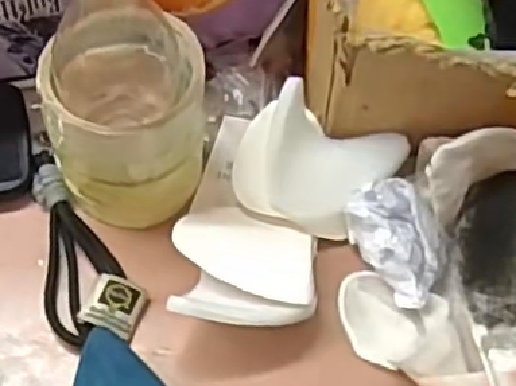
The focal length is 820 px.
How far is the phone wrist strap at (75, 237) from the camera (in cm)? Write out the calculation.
Endpoints: (31, 188), (133, 334)
Actual size ≈ 9.6 cm
Size in the image = √((133 - 31)² + (334 - 188)²) = 178 px
Distance from the camera = focal length · actual size / size in the image = 820 · 9.6 / 178 = 44.2 cm
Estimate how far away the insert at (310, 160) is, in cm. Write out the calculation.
Endpoints: (267, 105), (393, 175)
Actual size ≈ 7.8 cm
Size in the image = √((393 - 267)² + (175 - 105)²) = 144 px
Distance from the camera = focal length · actual size / size in the image = 820 · 7.8 / 144 = 44.4 cm
